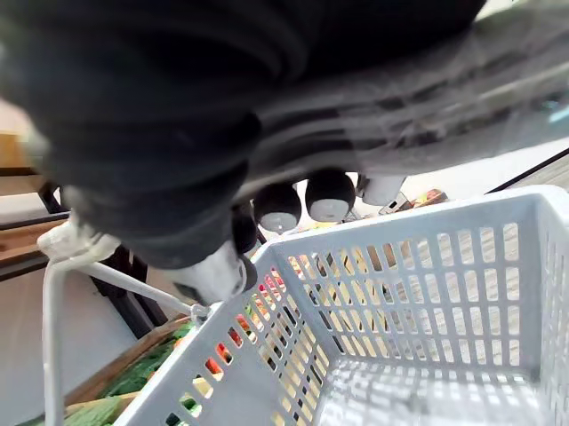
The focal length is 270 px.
* **depth to the basket wall at (428,292):** 24.9 centimeters
* **which nearer the spot at pixel (185,253) or the spot at pixel (150,19):** the spot at pixel (150,19)
* **camera-to-spot at pixel (435,77) distance:** 6.5 centimeters
* **depth of the spot at pixel (444,380):** 28.8 centimeters
* **camera-to-spot at pixel (15,93) distance:** 4.8 centimeters
* **sensor-to-spot at pixel (419,56) distance:** 6.2 centimeters
* **camera range to the spot at pixel (146,404):** 18.0 centimeters
